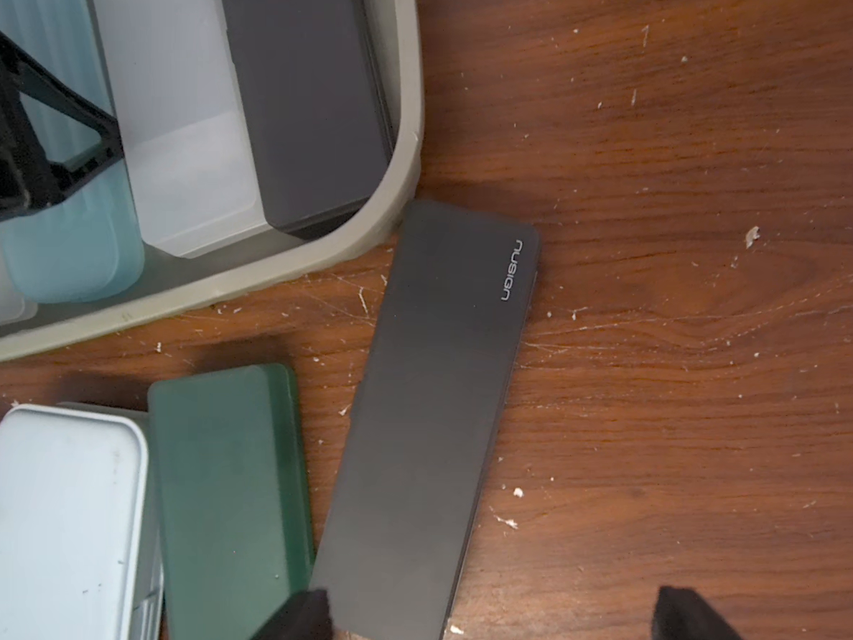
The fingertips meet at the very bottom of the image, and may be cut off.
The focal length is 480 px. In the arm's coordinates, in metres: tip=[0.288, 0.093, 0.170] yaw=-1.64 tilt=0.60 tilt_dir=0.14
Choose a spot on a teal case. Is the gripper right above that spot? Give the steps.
Teal case: at (59, 262)
Going straight down, the gripper lands at: (511, 490)
Gap right in the image ≈ -0.247 m
Gap up in the image ≈ 0.111 m
Image right, in the arm's axes = (cos(yaw), sin(yaw)) = (cos(-1.64), sin(-1.64)) = (-0.069, -0.998)
Image up, in the arm's axes = (-sin(yaw), cos(yaw)) = (0.998, -0.069)
Move = gap right × image right + gap up × image up = -0.247 × (-0.069, -0.998) + 0.111 × (0.998, -0.069) = (0.128, 0.239) m
New position = tip + move = (0.288, 0.093) + (0.128, 0.239) = (0.416, 0.332) m
Distance to move = √(0.128² + 0.239²) = 0.271 m
Lined up (within 0.02 m)? 0.271 ≥ 0.02, so no
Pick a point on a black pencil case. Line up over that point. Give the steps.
Black pencil case: at (433, 419)
Going straight down, the gripper lands at: (511, 490)
Gap right in the image ≈ -0.036 m
Gap up in the image ≈ 0.034 m
Image right, in the arm's axes = (cos(yaw), sin(yaw)) = (cos(-1.64), sin(-1.64)) = (-0.069, -0.998)
Image up, in the arm's axes = (-sin(yaw), cos(yaw)) = (0.998, -0.069)
Move = gap right × image right + gap up × image up = -0.036 × (-0.069, -0.998) + 0.034 × (0.998, -0.069) = (0.036, 0.034) m
New position = tip + move = (0.288, 0.093) + (0.036, 0.034) = (0.324, 0.127) m
Distance to move = √(0.036² + 0.034²) = 0.050 m
Lined up before the move (within 0.02 m)? 0.050 ≥ 0.02, so no
